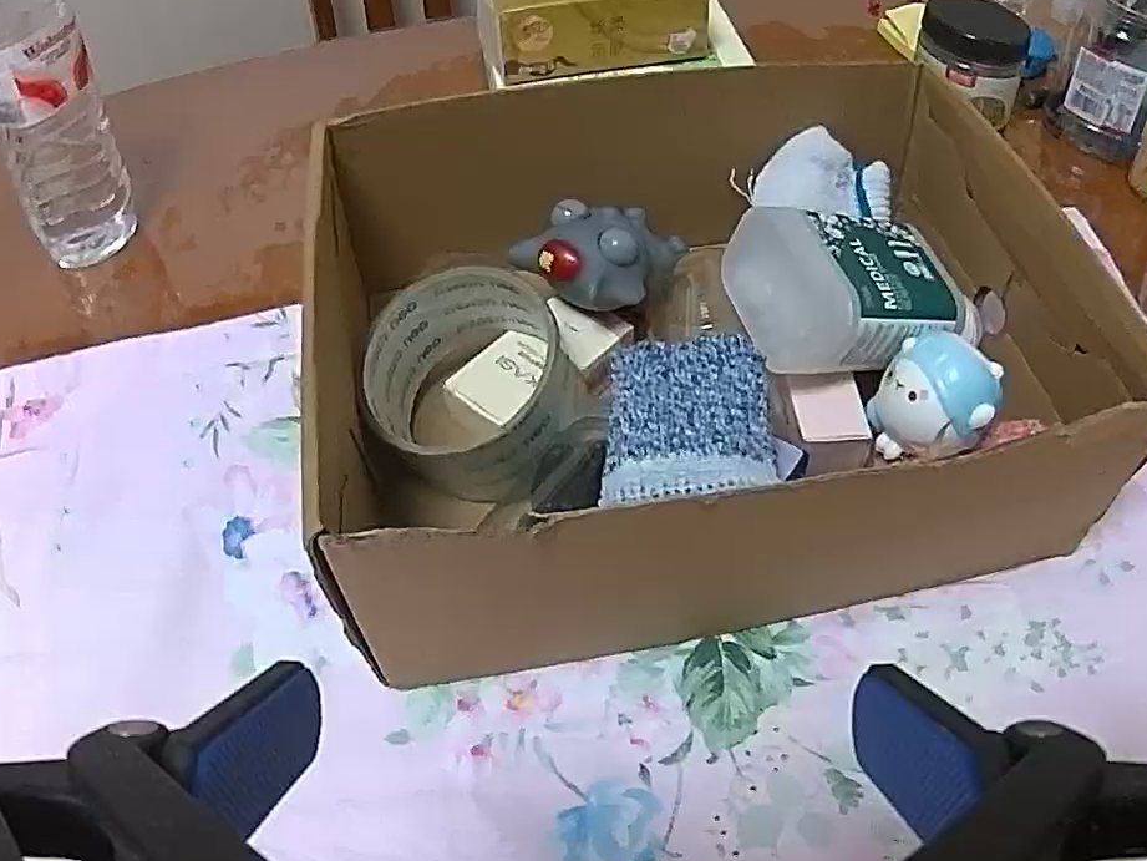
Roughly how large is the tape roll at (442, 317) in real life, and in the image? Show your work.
Actual size ≈ 8.4 cm
Edges: (410, 469), (528, 284)
Size in the image = √((528 - 410)² + (469 - 284)²) = 219 px
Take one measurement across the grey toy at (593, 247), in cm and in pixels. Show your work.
Actual size ≈ 5.4 cm
Edges: (551, 219), (655, 289)
Size in the image = √((655 - 551)² + (289 - 219)²) = 125 px
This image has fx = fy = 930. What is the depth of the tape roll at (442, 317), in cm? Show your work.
Depth = focal length · actual size / size in the image = 930 · 8.4 / 219 = 35.7 cm
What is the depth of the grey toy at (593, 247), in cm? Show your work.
Depth = focal length · actual size / size in the image = 930 · 5.4 / 125 = 40.2 cm
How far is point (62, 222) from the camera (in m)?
0.453
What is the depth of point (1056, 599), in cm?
33.8
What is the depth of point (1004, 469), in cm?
27.0
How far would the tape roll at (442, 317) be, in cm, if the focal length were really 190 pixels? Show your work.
Depth = focal length · actual size / size in the image = 190 · 8.4 / 219 = 7.3 cm
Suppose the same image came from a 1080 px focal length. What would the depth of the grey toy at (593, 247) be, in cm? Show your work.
Depth = focal length · actual size / size in the image = 1080 · 5.4 / 125 = 46.7 cm
